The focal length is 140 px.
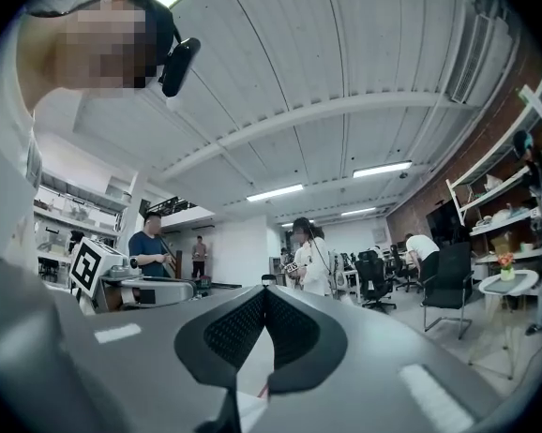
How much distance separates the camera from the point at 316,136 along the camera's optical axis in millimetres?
2037

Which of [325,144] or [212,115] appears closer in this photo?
[212,115]

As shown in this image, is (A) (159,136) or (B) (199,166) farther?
(B) (199,166)

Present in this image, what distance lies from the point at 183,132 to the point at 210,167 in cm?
90.9

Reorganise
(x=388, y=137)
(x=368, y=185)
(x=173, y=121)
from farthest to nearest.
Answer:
(x=368, y=185) → (x=388, y=137) → (x=173, y=121)

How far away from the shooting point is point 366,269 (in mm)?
2077

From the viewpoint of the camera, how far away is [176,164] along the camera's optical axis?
2308 millimetres

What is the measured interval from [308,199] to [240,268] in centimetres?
327.4

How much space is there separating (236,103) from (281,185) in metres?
2.182

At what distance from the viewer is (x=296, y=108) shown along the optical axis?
157.1cm

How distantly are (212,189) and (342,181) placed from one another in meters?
3.251

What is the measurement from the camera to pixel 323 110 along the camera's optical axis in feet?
4.637

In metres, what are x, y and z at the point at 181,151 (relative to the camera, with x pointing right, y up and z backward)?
(-1.543, 1.134, -2.092)

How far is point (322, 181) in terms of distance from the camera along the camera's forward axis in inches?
131.60

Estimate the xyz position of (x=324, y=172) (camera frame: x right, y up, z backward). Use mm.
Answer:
(1213, 982, -3020)

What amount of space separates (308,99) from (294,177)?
1.783 m

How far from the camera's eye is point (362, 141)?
2104 mm

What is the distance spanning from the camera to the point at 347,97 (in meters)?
1.351

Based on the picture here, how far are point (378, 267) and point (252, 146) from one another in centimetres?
289.9

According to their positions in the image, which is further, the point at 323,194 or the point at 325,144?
the point at 323,194

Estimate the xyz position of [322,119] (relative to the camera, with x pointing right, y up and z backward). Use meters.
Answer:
(0.727, 1.375, -1.731)

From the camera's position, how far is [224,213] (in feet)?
14.612

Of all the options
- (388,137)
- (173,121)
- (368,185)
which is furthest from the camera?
(368,185)
